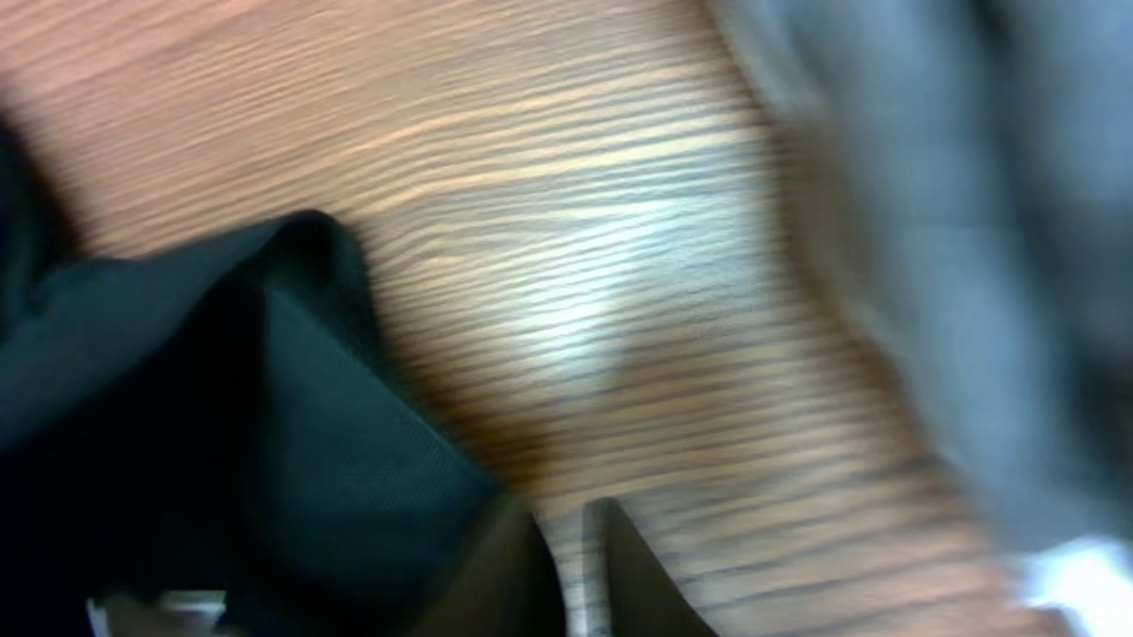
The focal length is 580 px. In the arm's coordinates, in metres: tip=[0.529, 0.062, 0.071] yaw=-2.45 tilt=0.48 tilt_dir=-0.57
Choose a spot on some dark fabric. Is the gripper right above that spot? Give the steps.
Dark fabric: at (225, 460)
Where the gripper would land: (602, 441)
Error right in the image ≈ -0.123 m
Error up in the image ≈ -0.010 m
Image right, in the arm's axes = (cos(yaw), sin(yaw)) = (cos(-2.45), sin(-2.45)) = (-0.770, -0.638)
Image up, in the arm's axes = (-sin(yaw), cos(yaw)) = (0.638, -0.770)
Move = error right × image right + error up × image up = -0.123 × (-0.770, -0.638) + (-0.010) × (0.638, -0.770) = (0.088, 0.086) m
New position = tip + move = (0.529, 0.062) + (0.088, 0.086) = (0.617, 0.148) m
Distance to move = √(0.088² + 0.086²) = 0.123 m
Lined up (within 0.02 m)? 0.123 ≥ 0.02, so no
